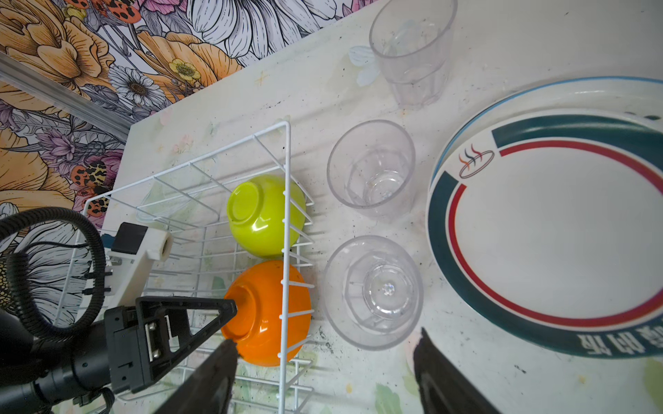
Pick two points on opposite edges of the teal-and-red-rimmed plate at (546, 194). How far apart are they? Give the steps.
True span: about 17.8 cm
Edge pixels: (545, 110), (545, 346)
Span in pixels = 346 - 110 = 236 px
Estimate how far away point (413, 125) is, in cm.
30.2
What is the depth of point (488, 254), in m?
0.201
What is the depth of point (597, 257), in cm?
17.1
